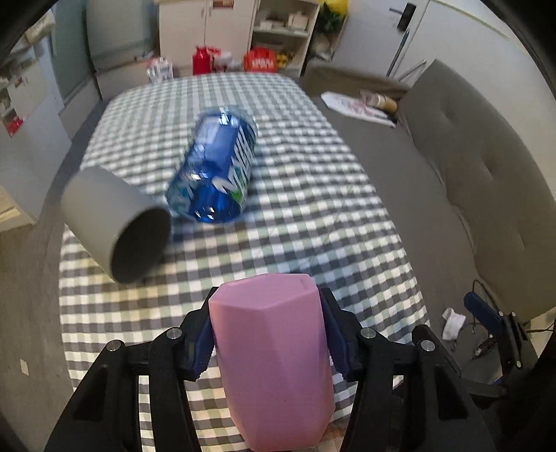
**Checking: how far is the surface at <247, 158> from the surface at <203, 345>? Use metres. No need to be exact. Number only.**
0.16

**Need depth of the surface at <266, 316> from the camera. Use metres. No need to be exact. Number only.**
0.08

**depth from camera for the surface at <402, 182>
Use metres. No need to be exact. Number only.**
0.60

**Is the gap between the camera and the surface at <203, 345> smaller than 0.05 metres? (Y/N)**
N

